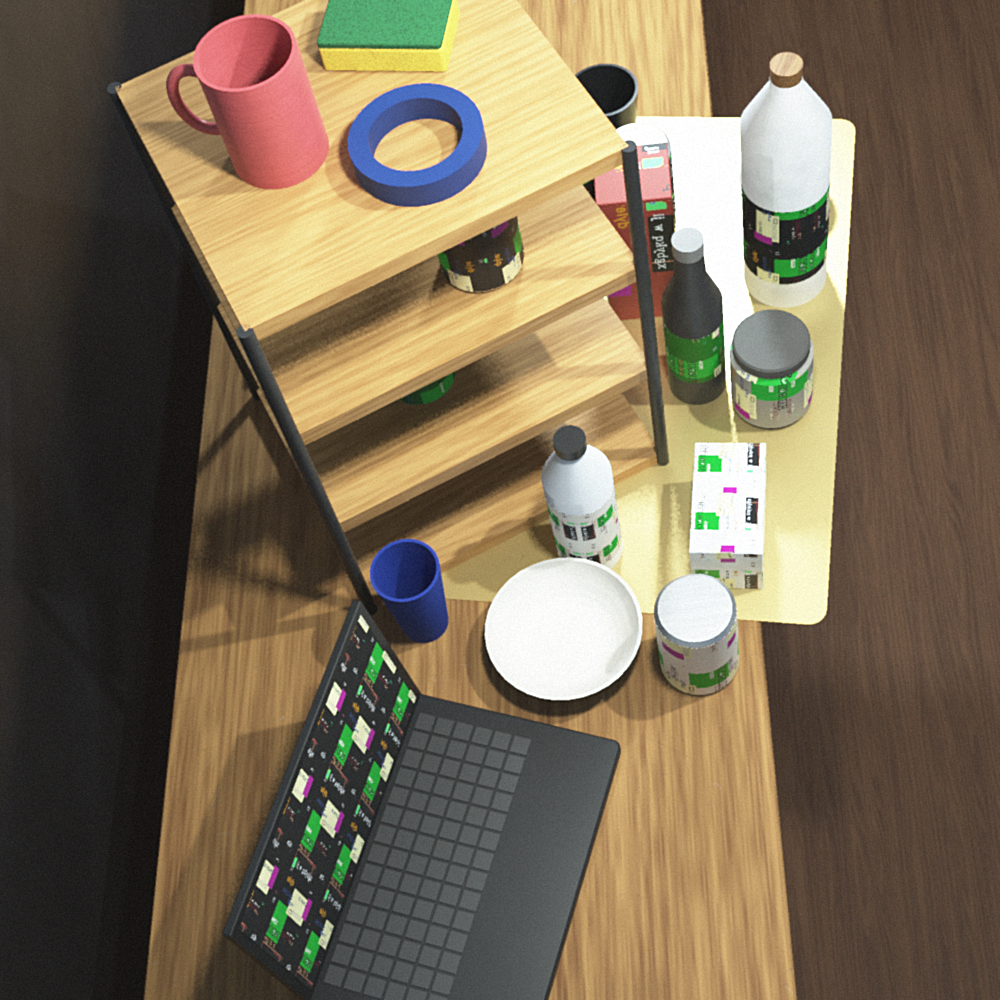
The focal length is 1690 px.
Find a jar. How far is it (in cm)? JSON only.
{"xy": [771, 368], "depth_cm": 162.9}
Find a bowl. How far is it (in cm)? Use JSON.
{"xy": [563, 628], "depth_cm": 162.8}
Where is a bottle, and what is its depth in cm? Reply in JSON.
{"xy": [785, 187], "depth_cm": 162.6}
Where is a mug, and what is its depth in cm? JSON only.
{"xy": [264, 114], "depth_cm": 127.5}
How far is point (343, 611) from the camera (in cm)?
167.7
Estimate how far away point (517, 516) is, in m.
1.684
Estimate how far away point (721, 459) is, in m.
1.621
